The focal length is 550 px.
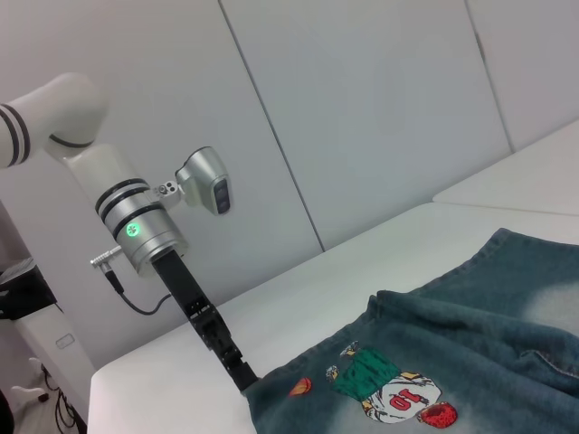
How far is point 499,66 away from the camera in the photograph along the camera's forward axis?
37.82 inches

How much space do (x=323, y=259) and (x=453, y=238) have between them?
22.1 centimetres

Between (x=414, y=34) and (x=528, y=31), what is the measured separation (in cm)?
22.4

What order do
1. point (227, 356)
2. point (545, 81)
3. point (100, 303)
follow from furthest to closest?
1. point (545, 81)
2. point (100, 303)
3. point (227, 356)

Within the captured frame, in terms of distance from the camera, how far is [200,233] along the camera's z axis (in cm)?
83.9

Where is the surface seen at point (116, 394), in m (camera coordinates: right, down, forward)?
(-0.220, 0.216, 0.677)

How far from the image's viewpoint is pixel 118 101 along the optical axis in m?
0.778

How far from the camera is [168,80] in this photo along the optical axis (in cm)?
79.5

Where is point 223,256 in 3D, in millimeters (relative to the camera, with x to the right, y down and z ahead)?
(-113, 60, 855)

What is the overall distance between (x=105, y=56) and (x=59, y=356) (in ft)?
3.907

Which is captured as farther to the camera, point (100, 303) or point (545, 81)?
point (545, 81)

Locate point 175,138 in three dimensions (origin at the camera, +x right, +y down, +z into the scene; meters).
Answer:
(-0.176, -0.117, 0.809)

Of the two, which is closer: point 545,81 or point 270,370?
point 270,370

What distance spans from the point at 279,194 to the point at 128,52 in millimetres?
300

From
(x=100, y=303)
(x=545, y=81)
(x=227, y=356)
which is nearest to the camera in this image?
(x=227, y=356)

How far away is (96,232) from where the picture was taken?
792mm

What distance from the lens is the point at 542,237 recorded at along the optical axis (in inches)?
23.88

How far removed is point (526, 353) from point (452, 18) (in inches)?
26.93

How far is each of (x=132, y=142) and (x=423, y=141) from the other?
47.6cm

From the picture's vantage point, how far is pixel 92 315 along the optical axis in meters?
0.807

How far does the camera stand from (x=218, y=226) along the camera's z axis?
84.6 cm

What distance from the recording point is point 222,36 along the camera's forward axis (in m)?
0.810

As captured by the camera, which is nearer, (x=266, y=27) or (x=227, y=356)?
(x=227, y=356)
